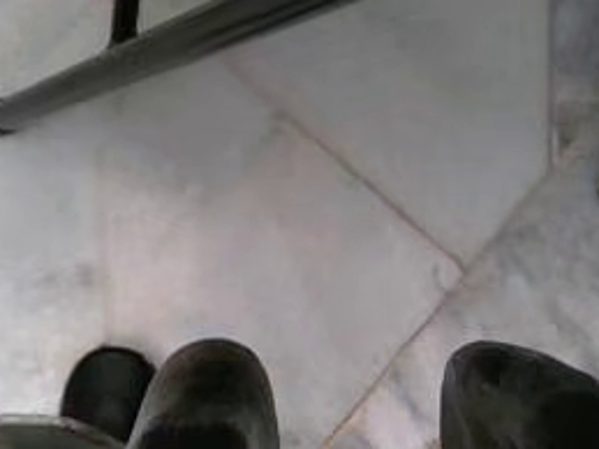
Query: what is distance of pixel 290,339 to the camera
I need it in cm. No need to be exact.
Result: 66 cm
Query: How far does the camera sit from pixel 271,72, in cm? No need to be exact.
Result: 67 cm
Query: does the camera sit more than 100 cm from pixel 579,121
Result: no
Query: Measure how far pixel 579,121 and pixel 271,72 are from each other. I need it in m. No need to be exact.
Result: 0.22 m
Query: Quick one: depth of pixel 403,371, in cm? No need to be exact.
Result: 66 cm
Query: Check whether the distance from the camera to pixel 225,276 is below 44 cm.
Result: no
